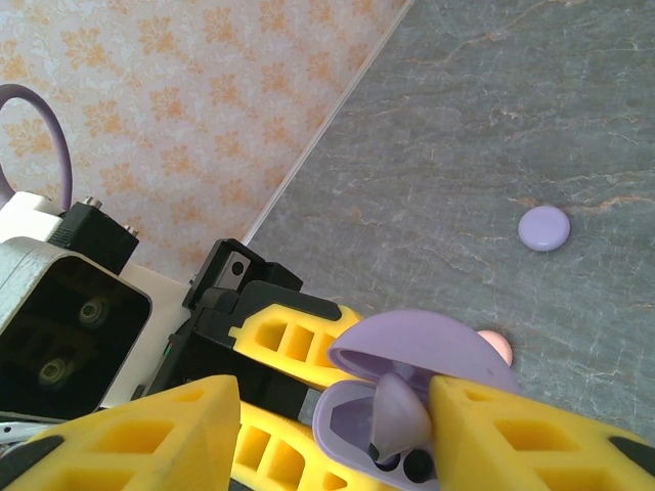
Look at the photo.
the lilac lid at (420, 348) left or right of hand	Right
